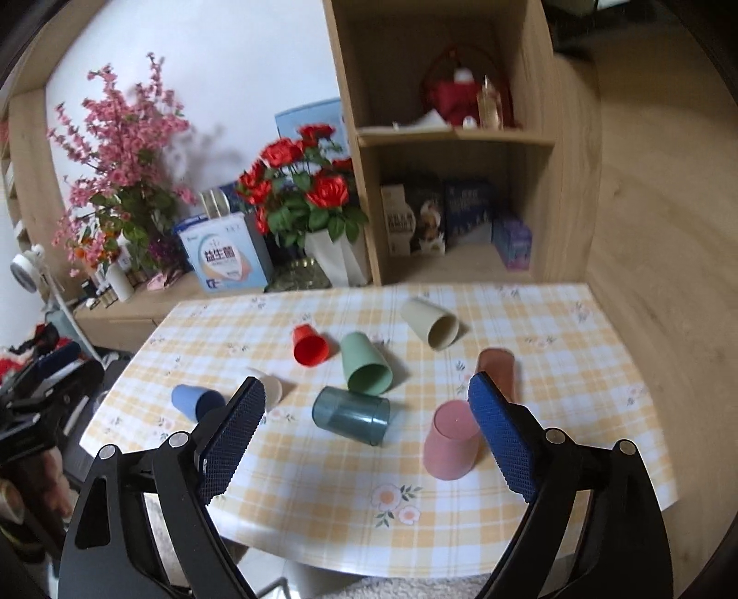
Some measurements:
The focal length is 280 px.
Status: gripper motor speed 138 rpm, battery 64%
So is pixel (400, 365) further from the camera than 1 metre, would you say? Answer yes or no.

No

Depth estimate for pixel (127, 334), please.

0.970 metres

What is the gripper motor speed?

The gripper motor speed is 138 rpm.

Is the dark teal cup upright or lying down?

Lying

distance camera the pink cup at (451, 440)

0.251 metres

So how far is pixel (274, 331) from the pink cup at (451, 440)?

0.457 metres

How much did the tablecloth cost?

Can't tell from the photo

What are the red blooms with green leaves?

Red roses, possibly artificial

